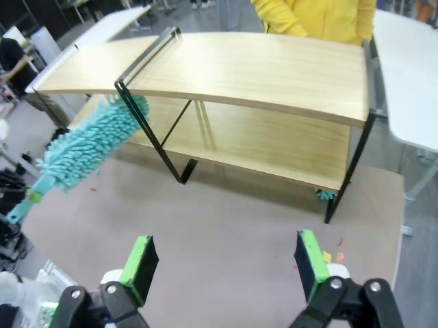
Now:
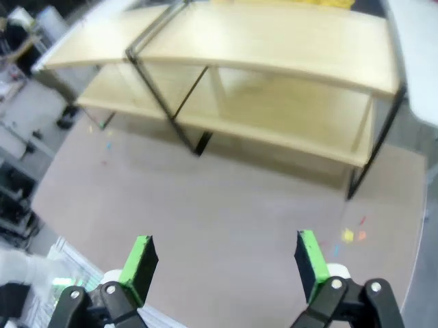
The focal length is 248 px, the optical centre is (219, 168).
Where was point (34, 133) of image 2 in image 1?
[24, 156]
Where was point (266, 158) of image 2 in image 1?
[249, 185]
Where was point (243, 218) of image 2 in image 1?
[228, 242]
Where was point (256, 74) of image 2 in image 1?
[239, 105]
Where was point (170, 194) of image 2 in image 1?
[157, 220]
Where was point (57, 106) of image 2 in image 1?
[48, 129]
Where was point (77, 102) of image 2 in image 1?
[68, 128]
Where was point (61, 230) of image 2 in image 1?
[50, 253]
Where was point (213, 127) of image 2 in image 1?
[197, 156]
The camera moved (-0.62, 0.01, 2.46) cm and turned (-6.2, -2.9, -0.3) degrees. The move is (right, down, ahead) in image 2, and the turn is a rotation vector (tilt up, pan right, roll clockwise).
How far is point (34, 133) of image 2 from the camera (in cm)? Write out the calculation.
In image 1: (24, 156)
Lens distortion: too large to triangulate
Depth: about 226.4 cm
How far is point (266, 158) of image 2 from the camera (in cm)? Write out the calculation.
In image 1: (249, 185)
Lens distortion: small
Corrected for the turn = (249, 185) rotated by (6.2, 2.9, 0.3) degrees = (262, 158)
Parallax in x = 262 - 266 = -4 px, too small to triangulate
Depth: about 60.9 cm
